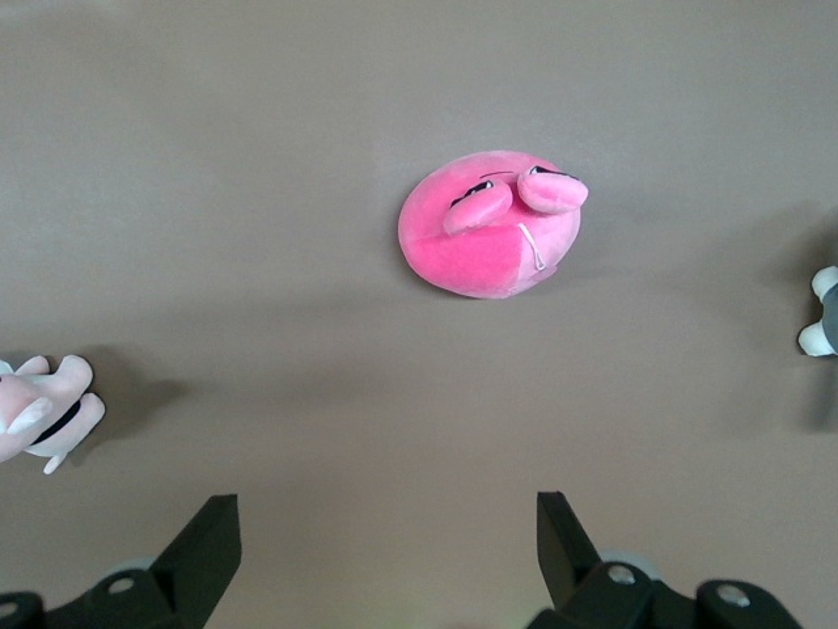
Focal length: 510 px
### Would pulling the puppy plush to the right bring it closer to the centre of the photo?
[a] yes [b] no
a

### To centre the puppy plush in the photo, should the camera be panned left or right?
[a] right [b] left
b

